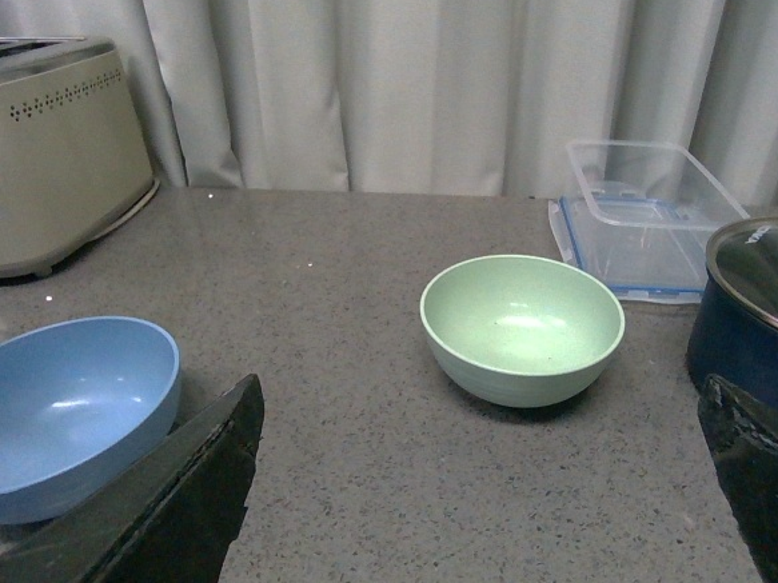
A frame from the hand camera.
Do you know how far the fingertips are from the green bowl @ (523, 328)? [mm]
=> About 321mm.
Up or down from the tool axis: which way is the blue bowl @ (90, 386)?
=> Go down.
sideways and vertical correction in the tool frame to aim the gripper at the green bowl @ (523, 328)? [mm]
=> It's 66mm to the right and 177mm down.
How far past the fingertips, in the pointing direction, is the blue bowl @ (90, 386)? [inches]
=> About 7.6in.
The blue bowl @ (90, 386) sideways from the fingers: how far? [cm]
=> It's 23.7cm to the left.
